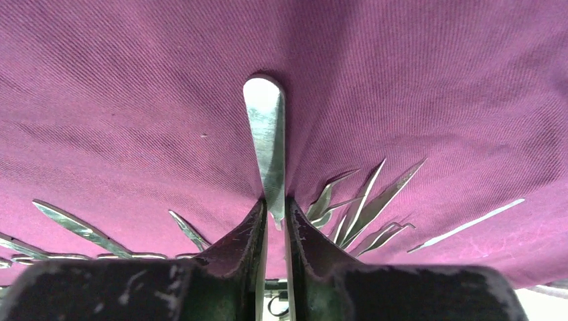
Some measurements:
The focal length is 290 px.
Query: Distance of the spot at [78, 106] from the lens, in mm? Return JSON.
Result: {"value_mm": 75}
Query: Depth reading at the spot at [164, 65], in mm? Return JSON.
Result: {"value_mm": 64}
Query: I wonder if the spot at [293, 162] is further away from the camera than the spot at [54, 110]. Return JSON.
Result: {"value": true}
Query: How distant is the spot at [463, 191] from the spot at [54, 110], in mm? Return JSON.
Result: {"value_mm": 160}
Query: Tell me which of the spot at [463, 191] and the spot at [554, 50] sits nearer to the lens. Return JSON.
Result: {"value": "spot at [554, 50]"}
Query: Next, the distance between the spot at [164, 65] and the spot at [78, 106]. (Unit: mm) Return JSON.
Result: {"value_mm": 30}
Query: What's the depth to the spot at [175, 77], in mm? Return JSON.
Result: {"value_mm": 67}
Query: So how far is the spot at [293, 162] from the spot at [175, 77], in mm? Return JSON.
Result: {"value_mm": 52}
